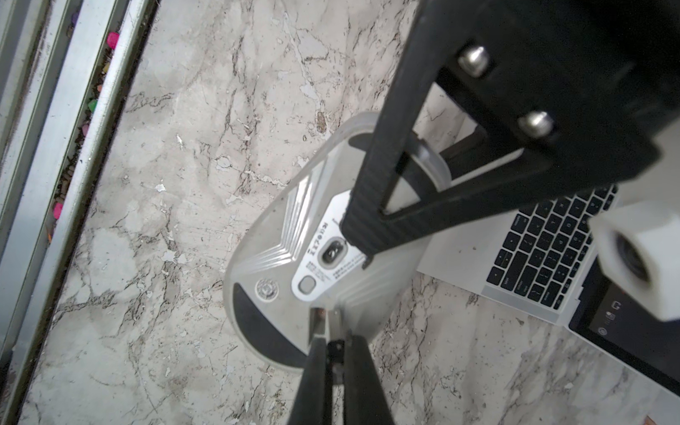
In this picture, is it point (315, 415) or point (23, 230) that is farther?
point (23, 230)

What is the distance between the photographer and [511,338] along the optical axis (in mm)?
336

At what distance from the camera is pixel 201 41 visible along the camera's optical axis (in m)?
0.222

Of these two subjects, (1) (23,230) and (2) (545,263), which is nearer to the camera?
(1) (23,230)

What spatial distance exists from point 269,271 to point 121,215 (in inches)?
8.31

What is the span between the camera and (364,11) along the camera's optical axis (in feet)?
0.777

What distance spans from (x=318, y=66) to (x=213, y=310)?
0.767 feet

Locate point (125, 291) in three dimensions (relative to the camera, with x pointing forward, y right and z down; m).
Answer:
(0.254, -0.197, 0.067)

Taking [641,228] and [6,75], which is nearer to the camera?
[641,228]

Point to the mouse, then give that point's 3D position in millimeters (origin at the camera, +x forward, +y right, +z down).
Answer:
[275,268], at (109, -25, 20)

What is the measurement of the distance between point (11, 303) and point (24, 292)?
1.6 centimetres

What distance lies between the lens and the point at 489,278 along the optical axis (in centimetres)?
30.4

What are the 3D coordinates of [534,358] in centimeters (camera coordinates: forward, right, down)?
(34.8, 22.9, 16.0)

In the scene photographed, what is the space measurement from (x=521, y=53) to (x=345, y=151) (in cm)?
5.4

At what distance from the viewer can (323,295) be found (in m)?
0.111

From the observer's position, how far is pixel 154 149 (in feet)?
0.766

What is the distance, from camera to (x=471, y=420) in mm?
353

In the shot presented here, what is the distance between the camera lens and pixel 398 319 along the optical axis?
30.7 centimetres
